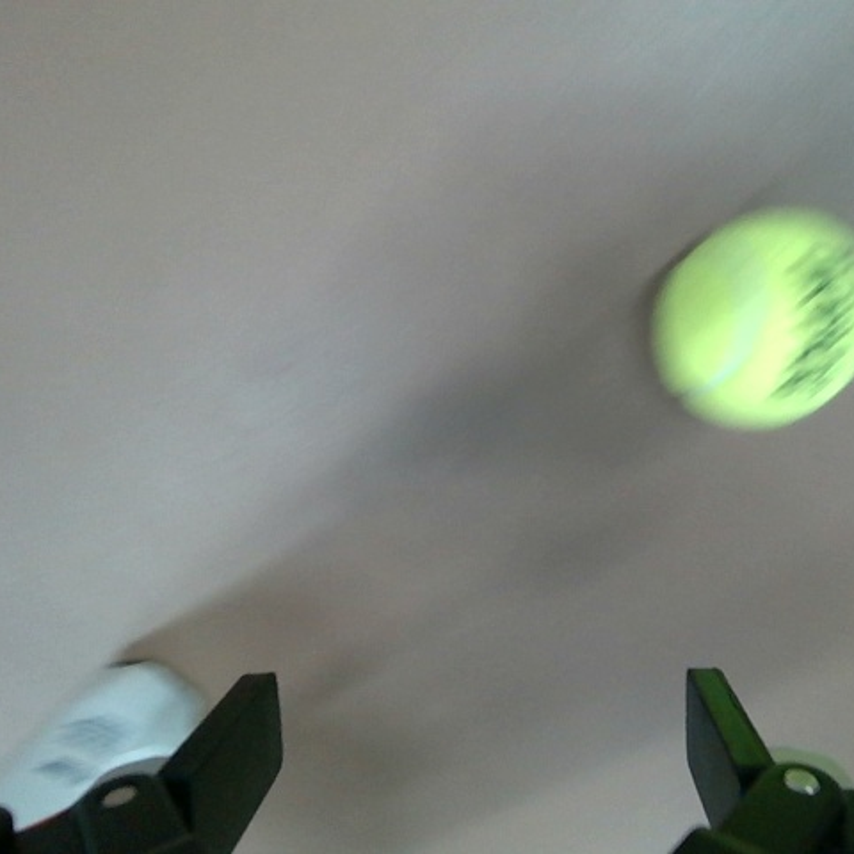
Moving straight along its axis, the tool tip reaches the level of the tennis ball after fifty-nine millimetres.
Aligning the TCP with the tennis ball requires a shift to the right.
